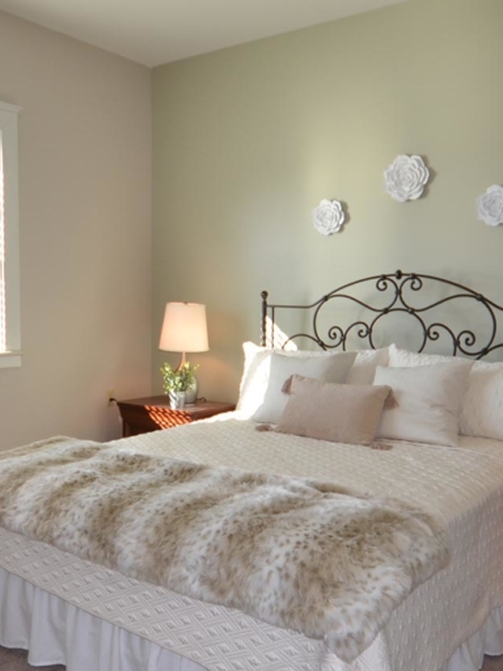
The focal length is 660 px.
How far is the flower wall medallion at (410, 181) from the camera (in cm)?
344.3
